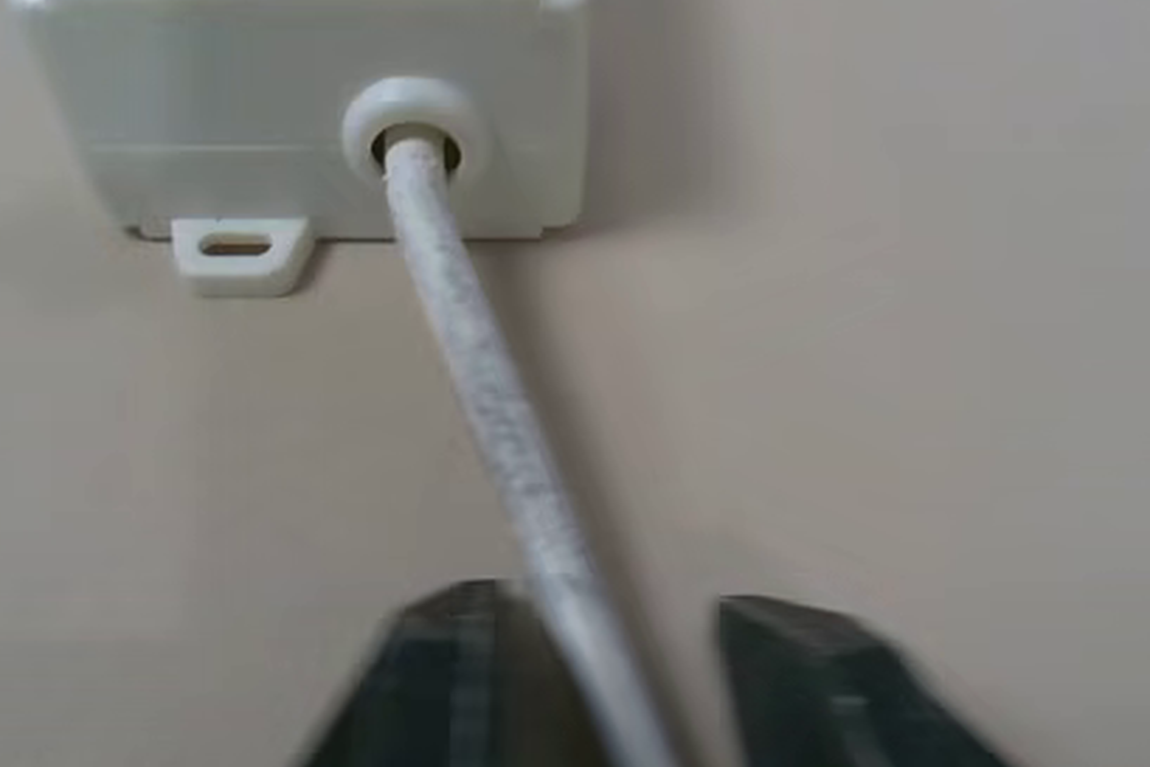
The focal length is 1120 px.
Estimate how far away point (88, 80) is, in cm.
12.5
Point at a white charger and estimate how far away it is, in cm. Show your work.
Location: (237, 15)
Edge pixels: (46, 74), (586, 74)
Size in pixels = 586 - 46 = 540 px
Physical size ~ 6.1 cm
Depth = focal length * physical size / size in pixels = 1120 * 6.1 / 540 = 12.7 cm
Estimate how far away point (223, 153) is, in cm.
13.2
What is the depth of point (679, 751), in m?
0.093
